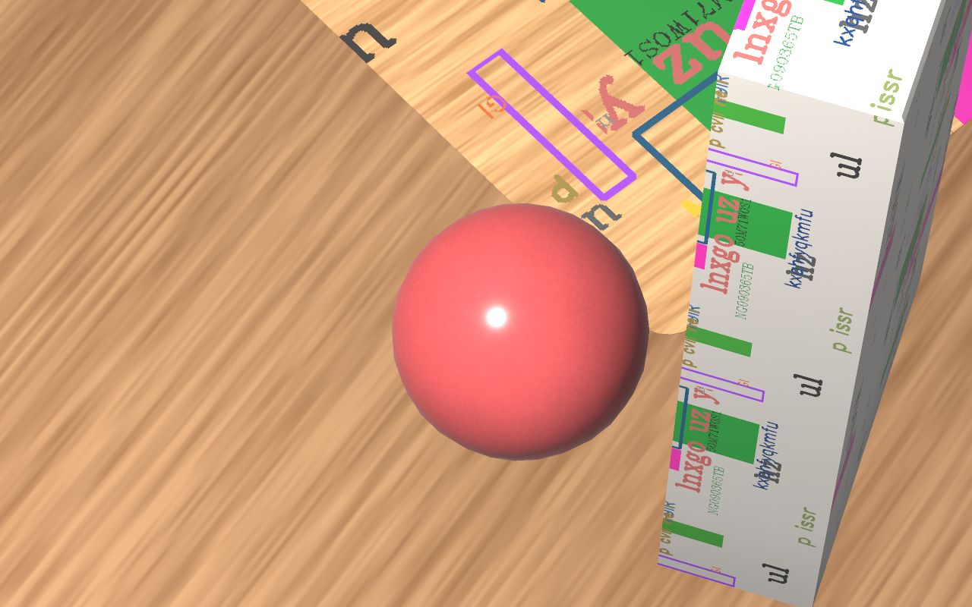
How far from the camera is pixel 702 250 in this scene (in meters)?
0.826

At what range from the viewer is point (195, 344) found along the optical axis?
96.3 centimetres

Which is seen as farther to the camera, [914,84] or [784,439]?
[784,439]

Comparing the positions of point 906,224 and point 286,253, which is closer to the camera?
point 906,224

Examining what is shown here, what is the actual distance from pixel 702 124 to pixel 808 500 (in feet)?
0.453

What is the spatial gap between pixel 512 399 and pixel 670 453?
0.056m

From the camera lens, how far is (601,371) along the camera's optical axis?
913 millimetres

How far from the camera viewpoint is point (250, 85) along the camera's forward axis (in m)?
1.002

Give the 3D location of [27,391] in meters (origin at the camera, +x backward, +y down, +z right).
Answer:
(-0.956, 0.020, -0.103)

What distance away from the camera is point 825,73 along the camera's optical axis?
776 mm

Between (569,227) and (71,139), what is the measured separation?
0.452ft

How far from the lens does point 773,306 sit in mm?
835

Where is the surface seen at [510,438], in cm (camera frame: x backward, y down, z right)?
(-91.7, 2.9, 0.5)

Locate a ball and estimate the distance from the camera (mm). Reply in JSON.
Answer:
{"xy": [520, 331], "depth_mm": 905}

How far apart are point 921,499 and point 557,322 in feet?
0.327

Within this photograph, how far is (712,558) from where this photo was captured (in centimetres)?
92.4

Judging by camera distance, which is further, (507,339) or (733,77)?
(507,339)

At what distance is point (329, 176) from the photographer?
3.245 ft
